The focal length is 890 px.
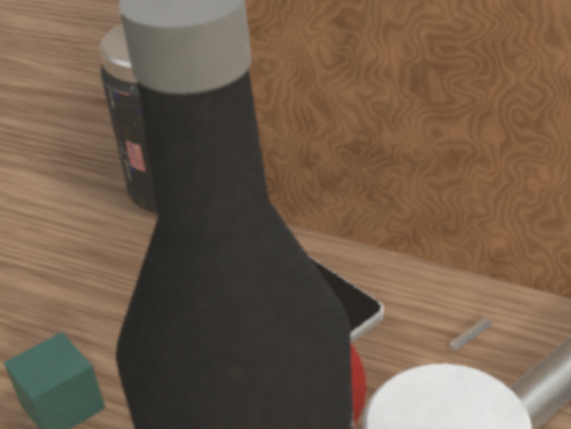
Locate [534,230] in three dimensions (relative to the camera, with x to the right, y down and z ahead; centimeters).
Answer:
(15.3, 1.0, 53.8)

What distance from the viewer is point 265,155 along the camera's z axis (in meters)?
0.61

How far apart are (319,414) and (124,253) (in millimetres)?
373

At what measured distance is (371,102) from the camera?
0.54m

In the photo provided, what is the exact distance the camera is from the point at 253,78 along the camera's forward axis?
0.57 metres

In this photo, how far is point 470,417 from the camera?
351 mm

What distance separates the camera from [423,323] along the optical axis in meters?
0.55

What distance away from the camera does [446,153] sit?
1.760ft

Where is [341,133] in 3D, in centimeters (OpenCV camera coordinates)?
(3.6, -5.1, 56.6)

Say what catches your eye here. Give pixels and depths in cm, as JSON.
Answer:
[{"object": "bottle", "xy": [235, 355], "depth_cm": 25.3}]

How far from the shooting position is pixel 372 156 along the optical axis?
22.24 inches

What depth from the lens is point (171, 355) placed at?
257mm
